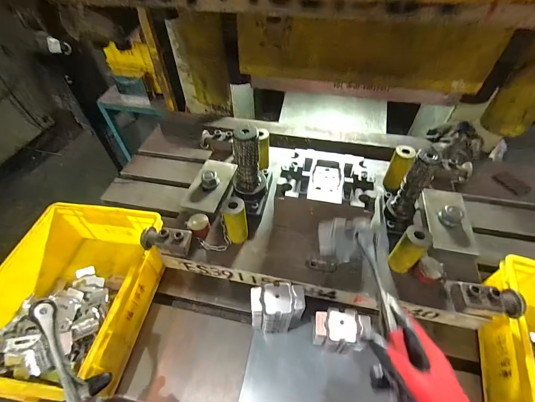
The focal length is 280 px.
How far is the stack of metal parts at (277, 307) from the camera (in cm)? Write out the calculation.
Edges: (250, 306), (305, 306)
Actual size ~ 10.3 cm
Size in pixels = 305 - 250 = 55 px
Distance from the camera = focal length * actual size / size in pixels = 280 * 10.3 / 55 = 52.4 cm
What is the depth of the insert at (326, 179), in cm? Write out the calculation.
Edges: (279, 170), (375, 185)
Actual size ~ 18.4 cm
Size in pixels = sqrt((375 - 279)**2 + (185 - 170)**2) = 97 px
Distance from the camera = focal length * actual size / size in pixels = 280 * 18.4 / 97 = 53.1 cm
